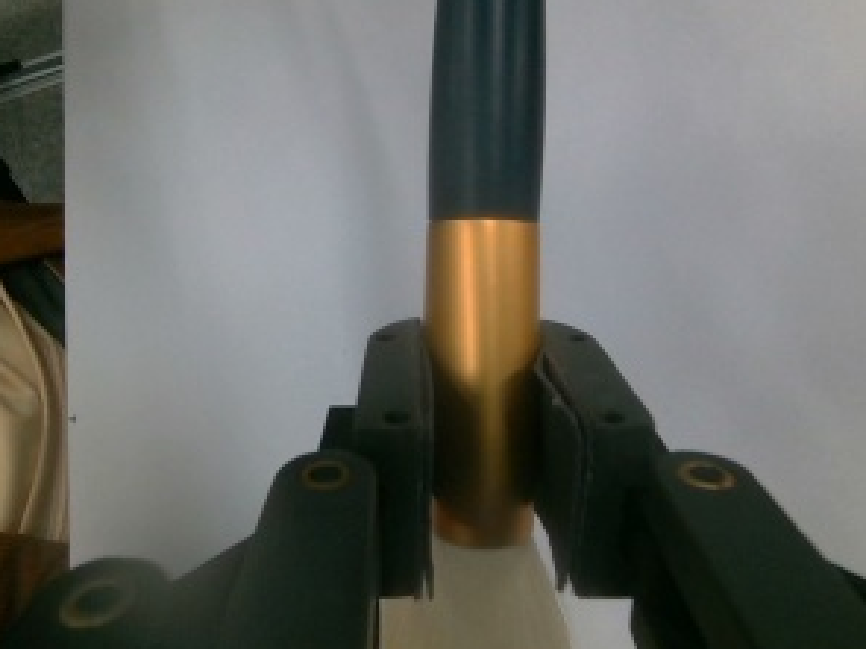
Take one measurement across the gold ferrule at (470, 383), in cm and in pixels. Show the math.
Physical size ≈ 1.3 cm
Opposite edges: (435, 383), (532, 383)
Size in the image = 532 − 435 = 97 px
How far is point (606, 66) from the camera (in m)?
0.234
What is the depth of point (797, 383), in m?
0.182
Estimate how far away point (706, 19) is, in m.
0.237
